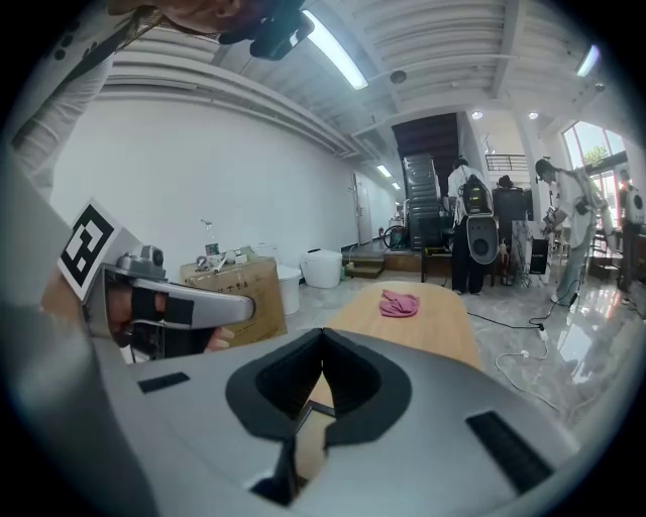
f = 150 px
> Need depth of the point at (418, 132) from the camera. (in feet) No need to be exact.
7
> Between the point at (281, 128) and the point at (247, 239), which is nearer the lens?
point at (247, 239)
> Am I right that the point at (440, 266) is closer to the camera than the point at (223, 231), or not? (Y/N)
N
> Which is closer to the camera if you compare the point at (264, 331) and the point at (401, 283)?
point at (401, 283)
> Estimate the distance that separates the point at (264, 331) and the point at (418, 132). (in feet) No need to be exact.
12
